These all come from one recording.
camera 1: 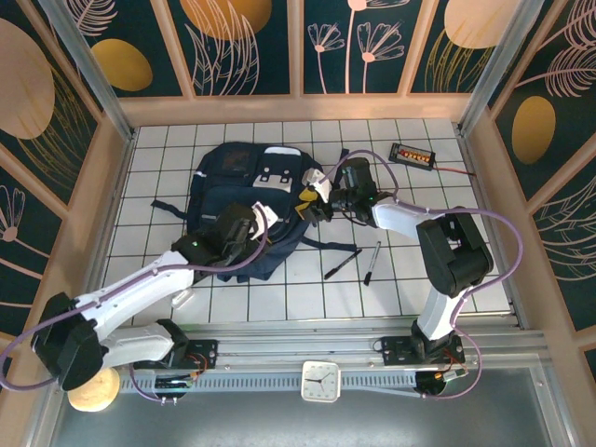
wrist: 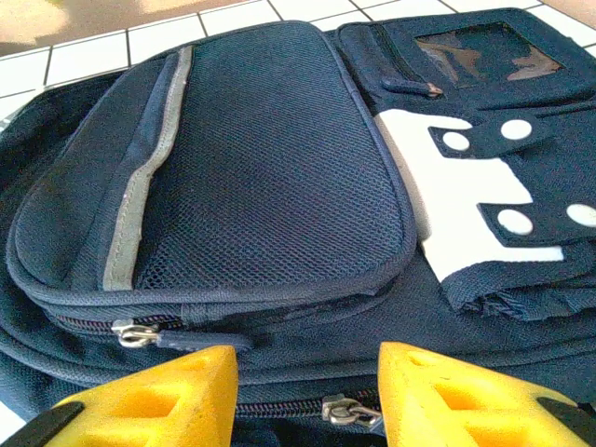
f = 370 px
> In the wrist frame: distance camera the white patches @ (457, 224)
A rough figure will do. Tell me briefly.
159mm or so.
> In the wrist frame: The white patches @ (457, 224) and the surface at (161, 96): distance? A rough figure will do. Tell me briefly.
approx 187mm
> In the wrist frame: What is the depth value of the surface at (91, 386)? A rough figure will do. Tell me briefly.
About 121mm.
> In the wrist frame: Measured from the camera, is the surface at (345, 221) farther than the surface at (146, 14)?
Nope
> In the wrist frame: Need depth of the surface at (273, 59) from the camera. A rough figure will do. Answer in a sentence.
Its depth is about 243mm.
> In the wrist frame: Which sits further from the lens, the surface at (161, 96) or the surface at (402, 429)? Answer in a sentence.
The surface at (161, 96) is farther.
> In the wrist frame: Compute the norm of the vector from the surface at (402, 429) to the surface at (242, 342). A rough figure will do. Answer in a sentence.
My estimate is 62mm.
